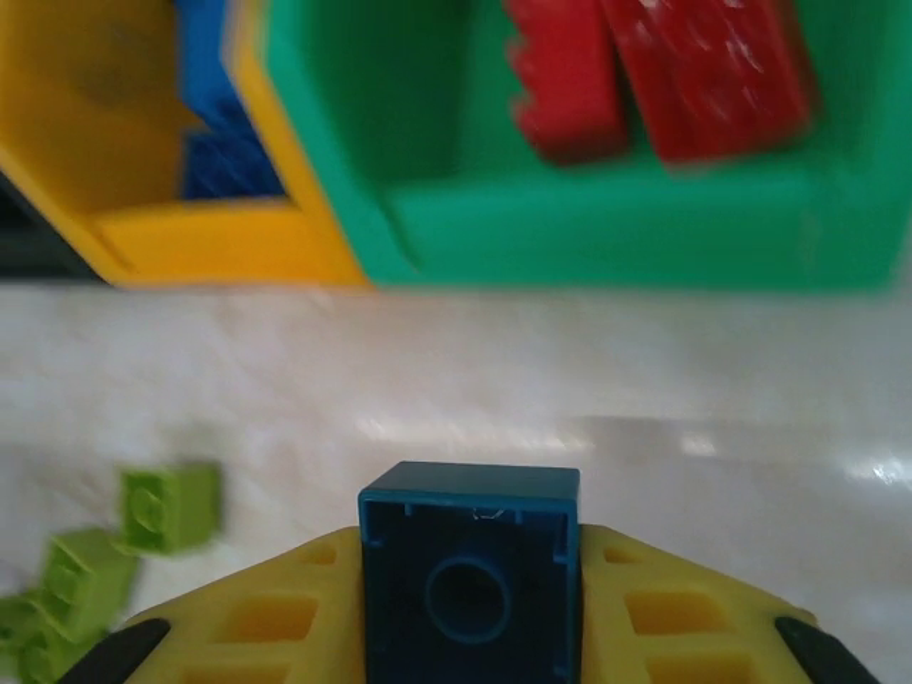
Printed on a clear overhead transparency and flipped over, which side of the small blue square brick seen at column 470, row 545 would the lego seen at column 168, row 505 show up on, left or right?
Right.

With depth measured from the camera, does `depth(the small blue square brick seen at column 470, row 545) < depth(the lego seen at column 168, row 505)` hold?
Yes.

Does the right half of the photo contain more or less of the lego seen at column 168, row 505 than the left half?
Less.

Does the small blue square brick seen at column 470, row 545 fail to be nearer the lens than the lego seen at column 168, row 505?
No.

